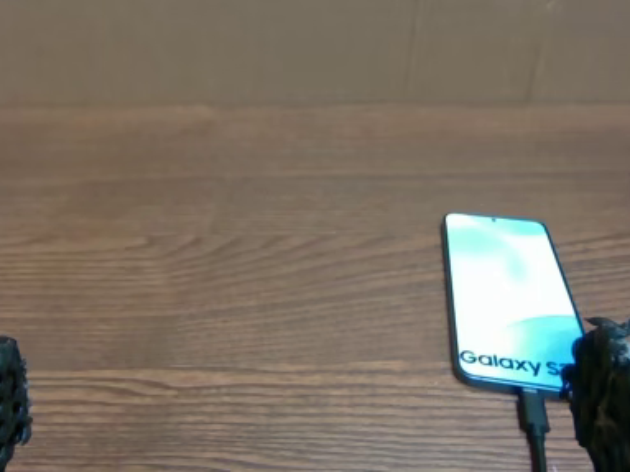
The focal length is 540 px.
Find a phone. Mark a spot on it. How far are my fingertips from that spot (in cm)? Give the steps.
Where the fingertips would meet: at (278, 365), depth ~ 9.5 cm
Phone: at (510, 306), depth ~ 32.8 cm
Ahead = object depth - fingertip depth = 32.8 - 9.5 = 23.3 cm
Right of the fingertips ~ 14.1 cm
Down from the fingertips ~ 4.6 cm
Straight-line distance = sqrt(ahead**2 + right**2 + down**2) = sqrt(23.3**2 + 14.1**2 + 4.6**2) = 27.6 cm
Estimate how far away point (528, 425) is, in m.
0.263
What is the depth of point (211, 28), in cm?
58.3
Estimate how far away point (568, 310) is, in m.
0.325
